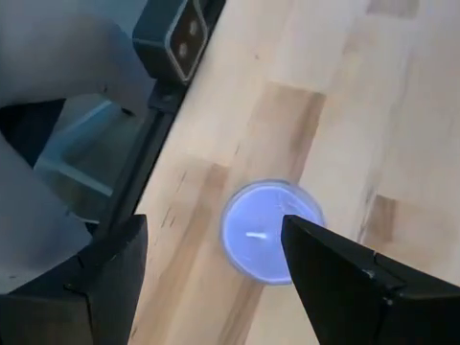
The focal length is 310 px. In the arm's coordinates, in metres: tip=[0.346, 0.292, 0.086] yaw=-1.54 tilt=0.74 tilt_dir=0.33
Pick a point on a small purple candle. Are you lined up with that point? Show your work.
Small purple candle: pixel (269, 233)
Going straight down, the gripper lands at: (239, 244)
Error right in the image ~ 0.016 m
Error up in the image ~ 0.006 m
Image right, in the arm's axes = (cos(yaw), sin(yaw)) = (cos(-1.54), sin(-1.54)) = (0.031, -1.000)
Image up, in the arm's axes = (-sin(yaw), cos(yaw)) = (1.000, 0.031)
Move = error right * image right + error up * image up = 0.016 * (0.031, -1.000) + 0.006 * (1.000, 0.031) = (0.006, -0.016) m
Goal = tip + move = (0.346, 0.292) + (0.006, -0.016) = (0.352, 0.276) m
Distance to move = sqrt(0.006**2 + (-0.016)**2) = 0.017 m
Lined up (within 0.02 m)? 0.017 < 0.02, so yes
